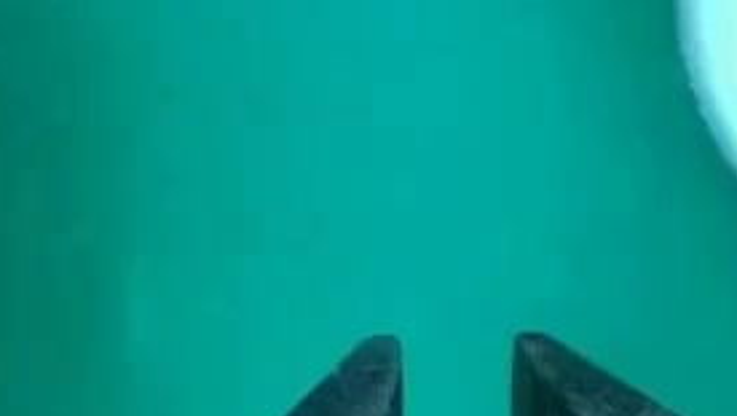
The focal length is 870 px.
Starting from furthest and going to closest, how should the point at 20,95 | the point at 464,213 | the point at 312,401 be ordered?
the point at 20,95
the point at 464,213
the point at 312,401

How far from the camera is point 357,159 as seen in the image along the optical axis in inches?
12.30

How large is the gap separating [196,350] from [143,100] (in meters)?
0.099

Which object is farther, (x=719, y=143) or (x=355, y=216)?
(x=355, y=216)

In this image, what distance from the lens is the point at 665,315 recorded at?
10.91 inches

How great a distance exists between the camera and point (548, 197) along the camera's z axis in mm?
293

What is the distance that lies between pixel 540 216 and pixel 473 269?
0.029 metres

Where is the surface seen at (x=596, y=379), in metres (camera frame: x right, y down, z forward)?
(0.024, 0.018, 0.090)

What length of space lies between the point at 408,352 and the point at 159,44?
15.4 centimetres

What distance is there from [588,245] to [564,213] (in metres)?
0.013

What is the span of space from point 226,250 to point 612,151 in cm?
14.1

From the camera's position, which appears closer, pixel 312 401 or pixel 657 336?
pixel 312 401

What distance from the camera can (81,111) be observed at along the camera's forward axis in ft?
1.132

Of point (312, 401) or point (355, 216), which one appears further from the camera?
point (355, 216)

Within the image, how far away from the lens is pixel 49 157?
345 millimetres

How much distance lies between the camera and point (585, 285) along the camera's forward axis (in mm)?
285

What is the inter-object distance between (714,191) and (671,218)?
1.6cm

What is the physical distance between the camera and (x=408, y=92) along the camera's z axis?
312 millimetres

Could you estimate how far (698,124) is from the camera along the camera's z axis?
0.934 feet

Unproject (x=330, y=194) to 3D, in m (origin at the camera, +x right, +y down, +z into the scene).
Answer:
(-0.013, -0.005, 0.313)

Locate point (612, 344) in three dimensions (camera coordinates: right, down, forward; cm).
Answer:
(7.9, 4.5, 28.0)

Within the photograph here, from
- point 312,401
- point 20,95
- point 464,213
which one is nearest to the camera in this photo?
point 312,401

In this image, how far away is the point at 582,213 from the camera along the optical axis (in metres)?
0.289
